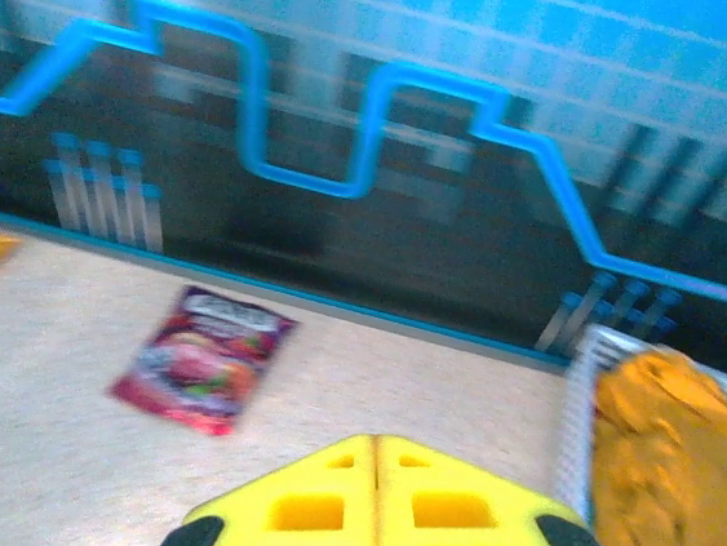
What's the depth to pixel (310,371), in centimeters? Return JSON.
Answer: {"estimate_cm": 54.3}
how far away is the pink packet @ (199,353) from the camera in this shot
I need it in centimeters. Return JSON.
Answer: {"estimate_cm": 49.9}
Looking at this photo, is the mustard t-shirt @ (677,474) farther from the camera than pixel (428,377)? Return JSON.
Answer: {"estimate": false}
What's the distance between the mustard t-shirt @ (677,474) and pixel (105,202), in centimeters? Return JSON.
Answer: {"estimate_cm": 66.5}
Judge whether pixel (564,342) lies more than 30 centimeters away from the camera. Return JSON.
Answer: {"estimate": true}
